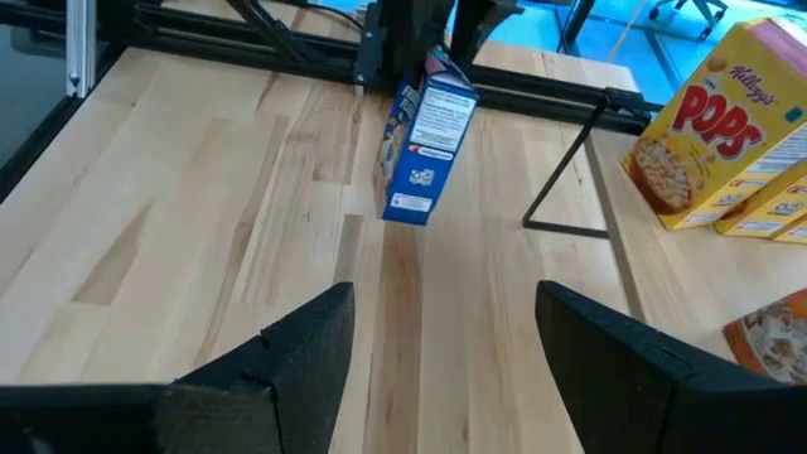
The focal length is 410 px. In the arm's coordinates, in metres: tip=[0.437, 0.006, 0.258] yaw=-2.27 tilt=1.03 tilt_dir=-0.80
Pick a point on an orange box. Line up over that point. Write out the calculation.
Orange box: at (766, 336)
Where the gripper would land: below the image
Offset right in the image: about 0.212 m
Offset up in the image: about 0.041 m
Image right, in the arm's axes = (cos(yaw), sin(yaw)) = (cos(-2.27), sin(-2.27)) = (-0.644, -0.765)
Image up, in the arm's axes = (-sin(yaw), cos(yaw)) = (0.765, -0.644)
Move = offset right * image right + offset up * image up = 0.212 * (-0.644, -0.765) + 0.041 * (0.765, -0.644) = (-0.105, -0.189) m
Target = tip + move = (0.437, 0.006) + (-0.105, -0.189) = (0.332, -0.183) m
Distance to move = sqrt((-0.105)^2 + (-0.189)^2) = 0.216 m
Lined up before moving (within 0.02 m)? 0.216 >= 0.02, so no
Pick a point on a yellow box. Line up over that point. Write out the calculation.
Yellow box: at (774, 207)
Where the gripper would land: below the image
Offset right in the image: about 0.256 m
Offset up in the image: about 0.130 m
Image right, in the arm's axes = (cos(yaw), sin(yaw)) = (cos(-2.27), sin(-2.27)) = (-0.644, -0.765)
Image up, in the arm's axes = (-sin(yaw), cos(yaw)) = (0.765, -0.644)
Move = offset right * image right + offset up * image up = 0.256 * (-0.644, -0.765) + 0.130 * (0.765, -0.644) = (-0.065, -0.280) m
Target = tip + move = (0.437, 0.006) + (-0.065, -0.280) = (0.372, -0.274) m
Distance to move = sqrt((-0.065)^2 + (-0.280)^2) = 0.287 m
Lined up before moving (within 0.02 m)? 0.287 >= 0.02, so no
